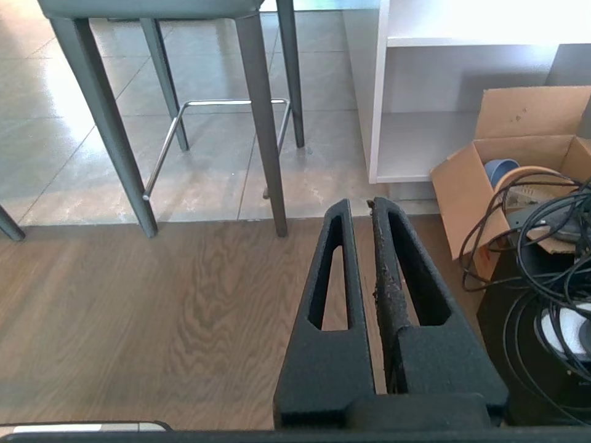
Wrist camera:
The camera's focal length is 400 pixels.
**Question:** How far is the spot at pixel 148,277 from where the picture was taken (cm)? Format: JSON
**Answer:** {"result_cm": 96.3}

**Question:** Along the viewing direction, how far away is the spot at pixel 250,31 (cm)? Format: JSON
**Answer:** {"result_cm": 69.4}

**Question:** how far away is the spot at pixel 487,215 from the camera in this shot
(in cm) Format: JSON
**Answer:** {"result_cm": 69.5}

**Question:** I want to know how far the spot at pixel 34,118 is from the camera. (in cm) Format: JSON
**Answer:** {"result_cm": 157.2}

